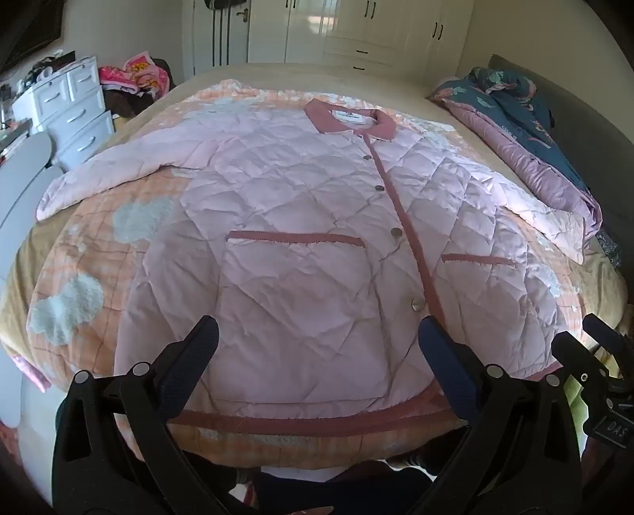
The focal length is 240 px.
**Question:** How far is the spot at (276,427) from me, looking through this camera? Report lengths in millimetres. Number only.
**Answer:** 151

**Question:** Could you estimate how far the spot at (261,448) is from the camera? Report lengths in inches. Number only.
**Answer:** 6.4

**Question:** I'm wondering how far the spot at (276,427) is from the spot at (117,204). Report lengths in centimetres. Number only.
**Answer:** 38.6

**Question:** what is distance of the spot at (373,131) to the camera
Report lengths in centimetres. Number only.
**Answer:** 49.3

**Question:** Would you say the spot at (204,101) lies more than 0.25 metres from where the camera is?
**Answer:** yep

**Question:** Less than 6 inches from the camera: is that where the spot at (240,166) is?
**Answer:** nope

